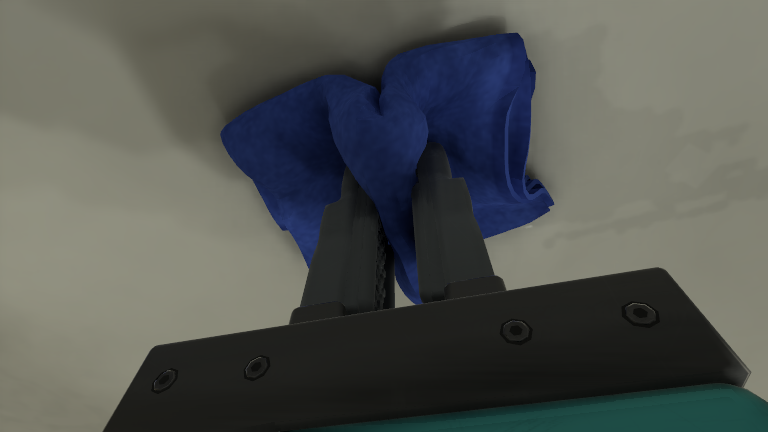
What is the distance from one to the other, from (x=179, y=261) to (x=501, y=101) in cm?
16.8

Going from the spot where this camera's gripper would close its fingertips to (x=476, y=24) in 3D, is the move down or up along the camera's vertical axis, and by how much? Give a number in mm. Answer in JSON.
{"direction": "up", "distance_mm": 51}

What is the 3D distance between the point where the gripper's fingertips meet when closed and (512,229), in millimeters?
63

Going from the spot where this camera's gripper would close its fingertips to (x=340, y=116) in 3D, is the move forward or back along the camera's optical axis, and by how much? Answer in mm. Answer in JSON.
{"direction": "back", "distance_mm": 39}

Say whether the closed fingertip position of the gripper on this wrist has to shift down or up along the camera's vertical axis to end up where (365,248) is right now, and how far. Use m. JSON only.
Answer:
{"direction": "down", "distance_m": 0.022}

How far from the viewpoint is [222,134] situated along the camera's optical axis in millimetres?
136

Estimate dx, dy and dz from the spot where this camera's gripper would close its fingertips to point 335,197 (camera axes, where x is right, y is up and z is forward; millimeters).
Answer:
(-26, -6, 4)

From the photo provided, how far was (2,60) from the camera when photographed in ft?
0.454

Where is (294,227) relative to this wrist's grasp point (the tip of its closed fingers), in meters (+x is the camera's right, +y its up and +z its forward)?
(-0.043, -0.018, 0.005)

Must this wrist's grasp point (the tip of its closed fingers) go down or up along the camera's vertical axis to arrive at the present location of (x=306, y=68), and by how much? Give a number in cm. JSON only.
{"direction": "up", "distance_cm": 4.0}

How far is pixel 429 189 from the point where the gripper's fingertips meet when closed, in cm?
3.7

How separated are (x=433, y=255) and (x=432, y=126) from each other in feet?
0.203

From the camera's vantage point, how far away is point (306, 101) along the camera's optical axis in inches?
5.30

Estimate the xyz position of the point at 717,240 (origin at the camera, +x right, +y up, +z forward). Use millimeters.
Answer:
(158, -12, 182)

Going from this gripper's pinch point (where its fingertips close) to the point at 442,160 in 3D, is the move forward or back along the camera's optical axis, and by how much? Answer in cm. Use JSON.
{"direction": "back", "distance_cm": 2.4}

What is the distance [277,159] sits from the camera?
0.135m

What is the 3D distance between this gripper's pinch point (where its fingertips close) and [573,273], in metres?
0.108

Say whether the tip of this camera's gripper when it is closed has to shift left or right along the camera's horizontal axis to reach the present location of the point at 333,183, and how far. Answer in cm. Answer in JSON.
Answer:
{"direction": "left", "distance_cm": 2.7}

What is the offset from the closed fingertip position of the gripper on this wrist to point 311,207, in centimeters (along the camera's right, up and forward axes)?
(-3.6, -1.0, 0.1)

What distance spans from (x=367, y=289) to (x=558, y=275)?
142 millimetres
